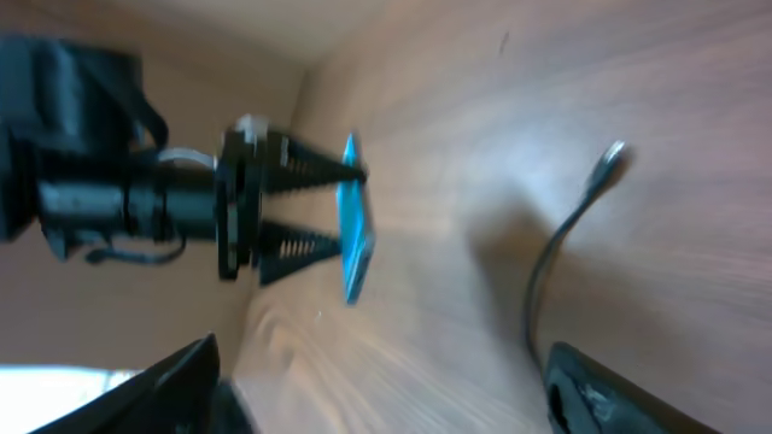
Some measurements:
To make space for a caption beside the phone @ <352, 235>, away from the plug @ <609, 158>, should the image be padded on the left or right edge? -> left
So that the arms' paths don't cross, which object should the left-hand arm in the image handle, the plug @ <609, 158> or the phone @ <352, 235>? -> the phone
